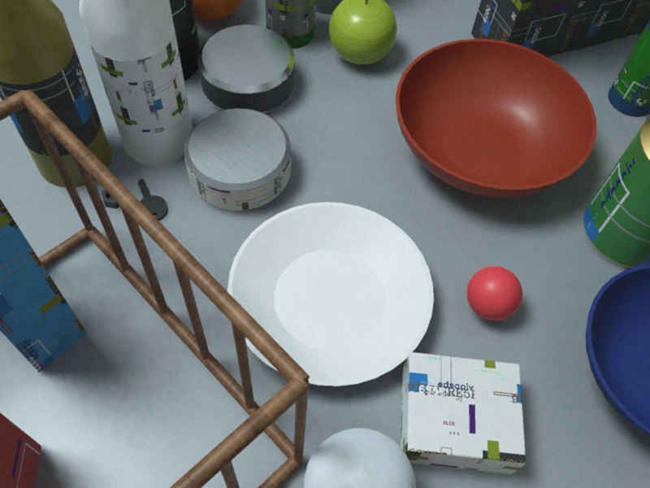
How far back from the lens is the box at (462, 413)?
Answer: Roughly 41.5 centimeters.
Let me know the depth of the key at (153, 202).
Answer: The camera is 52.2 centimeters from the key at (153, 202).
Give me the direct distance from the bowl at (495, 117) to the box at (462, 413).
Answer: Roughly 28.9 centimeters in a straight line.
